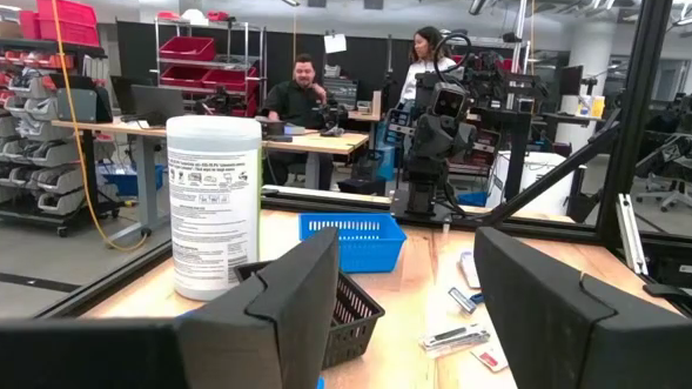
For pointing straight at the black basket near (354, 324), is the needed shift up or down in the camera frame?
A) up
B) down
Answer: B) down
The black basket near (354, 324): how far in front of the fingers, along the direction the hand points?
A) 18.4 cm
B) 13.1 cm
Answer: A) 18.4 cm
how far left or right do the fingers have to go to be in line with the black basket near (354, 324)
A) right 2.9 cm
B) left 2.9 cm
Answer: B) left 2.9 cm
